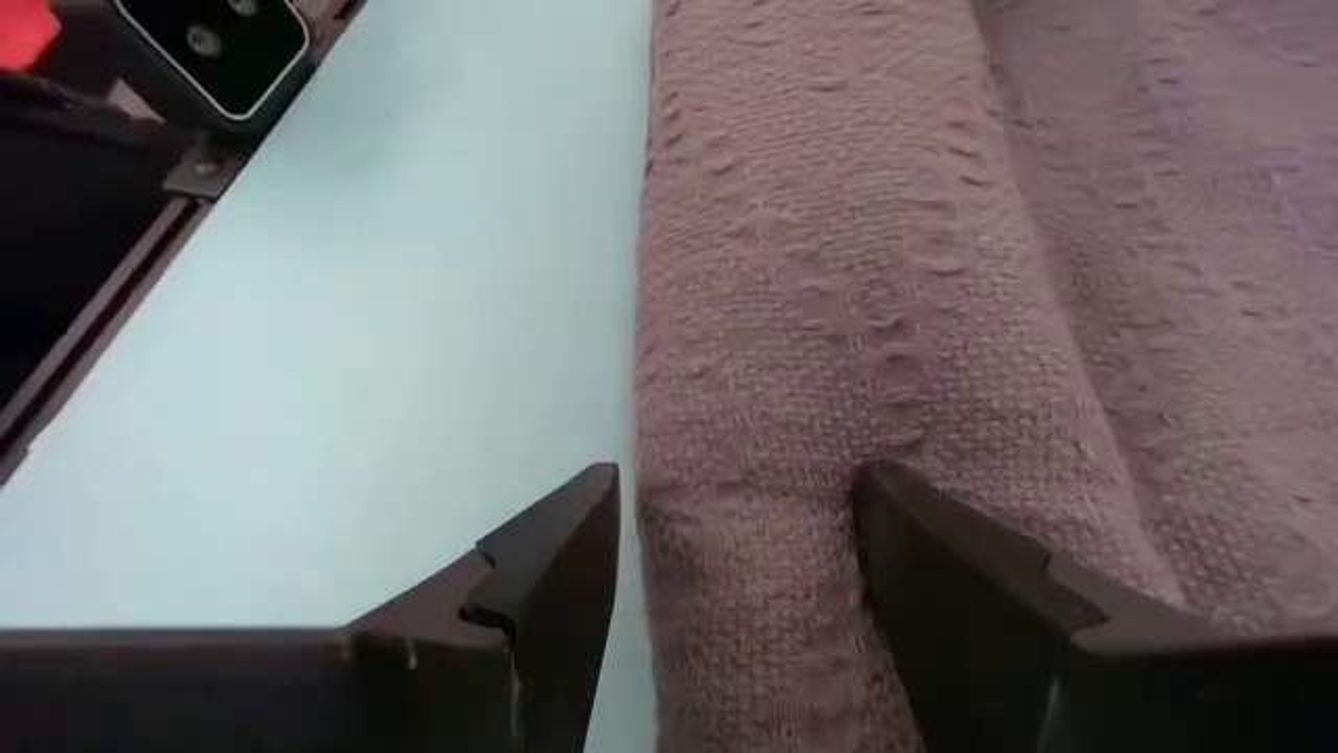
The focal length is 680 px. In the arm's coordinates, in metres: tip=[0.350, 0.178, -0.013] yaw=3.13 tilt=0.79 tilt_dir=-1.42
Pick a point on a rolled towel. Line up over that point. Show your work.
Rolled towel: at (877, 314)
Going straight down, the gripper lands at: (735, 494)
Error right in the image ≈ 0.026 m
Error up in the image ≈ 0.030 m
Image right, in the arm's axes = (cos(yaw), sin(yaw)) = (cos(3.13), sin(3.13)) = (-1.000, 0.012)
Image up, in the arm's axes = (-sin(yaw), cos(yaw)) = (-0.012, -1.000)
Move = error right × image right + error up × image up = 0.026 × (-1.000, 0.012) + 0.030 × (-0.012, -1.000) = (-0.026, -0.030) m
Goal = tip + move = (0.350, 0.178) + (-0.026, -0.030) = (0.324, 0.148) m
Distance to move = √((-0.026)² + (-0.030)²) = 0.040 m
Already lined up (within 0.02 m)? 0.040 ≥ 0.02, so no
